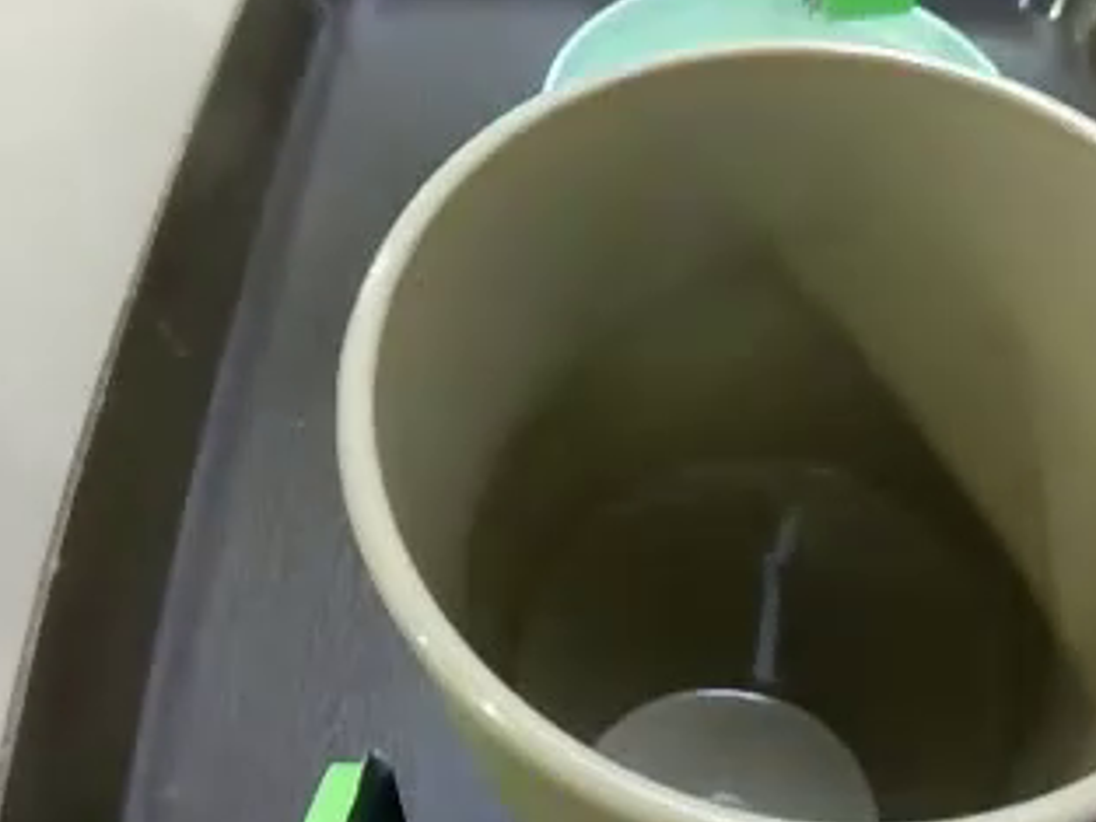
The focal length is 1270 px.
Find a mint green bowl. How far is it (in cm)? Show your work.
Pixel: (716, 5)
Edges: (574, 31), (941, 20)
Span in pixels = √((941 - 574)² + (31 - 20)²) = 367 px
Physical span ≈ 9.3 cm
Depth = focal length × physical span / span in pixels = 1270 × 9.3 / 367 = 32.2 cm
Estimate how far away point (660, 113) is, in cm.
12.5
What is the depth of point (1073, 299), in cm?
12.6
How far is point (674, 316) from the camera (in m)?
0.15
